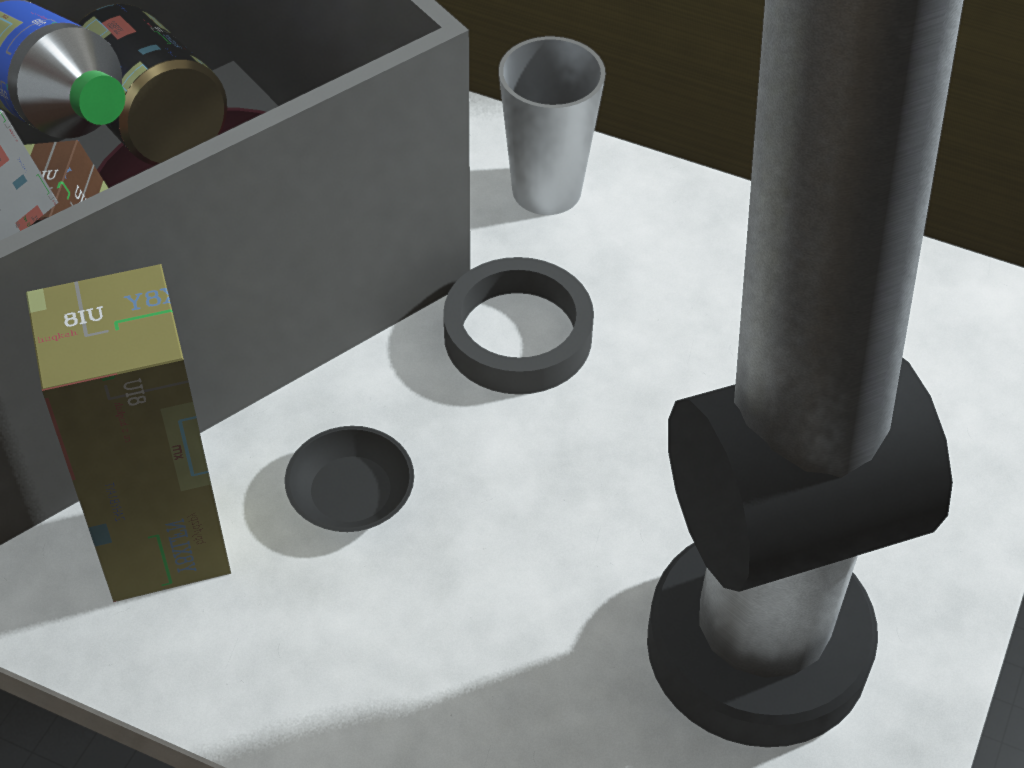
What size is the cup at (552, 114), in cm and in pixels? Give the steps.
Physical size ≈ 12.4 cm
Edges: (552, 37), (552, 214)
Size in pixels = 214 - 37 = 177 px
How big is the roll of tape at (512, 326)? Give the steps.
Physical size ≈ 9.7 cm
Edges: (444, 326), (592, 326)
Size in pixels = 592 - 444 = 148 px
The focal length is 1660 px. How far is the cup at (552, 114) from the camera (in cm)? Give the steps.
Depth = focal length · physical size / size in pixels = 1660 · 12.4 / 177 = 116.3 cm
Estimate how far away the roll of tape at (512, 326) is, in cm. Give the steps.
Depth = focal length · physical size / size in pixels = 1660 · 9.7 / 148 = 108.8 cm
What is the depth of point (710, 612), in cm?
91.0
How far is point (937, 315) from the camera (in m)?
1.128
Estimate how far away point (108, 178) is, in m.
1.138
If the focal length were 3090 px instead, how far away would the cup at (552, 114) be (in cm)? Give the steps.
Depth = focal length · physical size / size in pixels = 3090 · 12.4 / 177 = 216.5 cm
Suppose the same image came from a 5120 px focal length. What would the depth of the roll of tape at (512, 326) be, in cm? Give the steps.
Depth = focal length · physical size / size in pixels = 5120 · 9.7 / 148 = 335.6 cm
